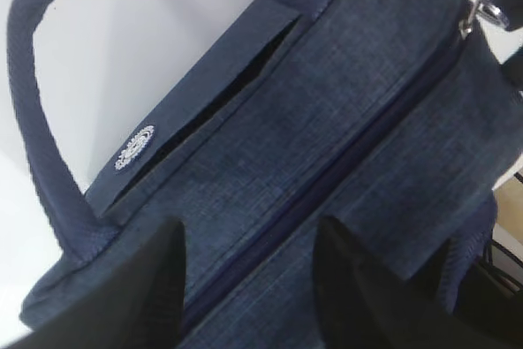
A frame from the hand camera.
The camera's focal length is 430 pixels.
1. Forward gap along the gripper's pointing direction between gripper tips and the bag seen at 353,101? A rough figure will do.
6 centimeters
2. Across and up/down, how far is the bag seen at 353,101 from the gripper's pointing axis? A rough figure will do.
4 centimeters to the right; 3 centimeters up
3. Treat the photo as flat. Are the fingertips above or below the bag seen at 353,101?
below
